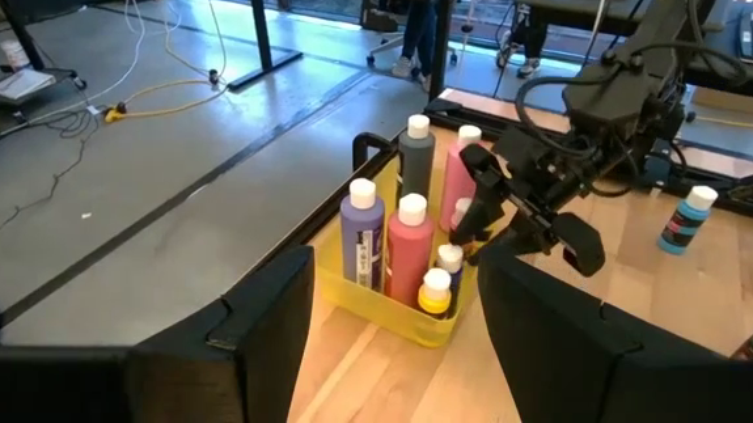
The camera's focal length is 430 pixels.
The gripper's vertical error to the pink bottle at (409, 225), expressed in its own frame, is 12.6 centimetres down.
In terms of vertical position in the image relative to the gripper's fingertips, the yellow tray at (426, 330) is further down.
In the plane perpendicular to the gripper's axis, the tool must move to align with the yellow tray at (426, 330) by 6.4 centimetres right and 24.2 centimetres down.
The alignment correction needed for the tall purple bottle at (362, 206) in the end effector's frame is 0.5 centimetres left and 11.4 centimetres down.
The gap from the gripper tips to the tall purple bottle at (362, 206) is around 34.4 centimetres.
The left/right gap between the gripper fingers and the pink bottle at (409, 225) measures 4.3 centimetres right.
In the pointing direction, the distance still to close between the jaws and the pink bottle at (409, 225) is 30.0 centimetres.
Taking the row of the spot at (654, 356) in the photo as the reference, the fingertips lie above it.
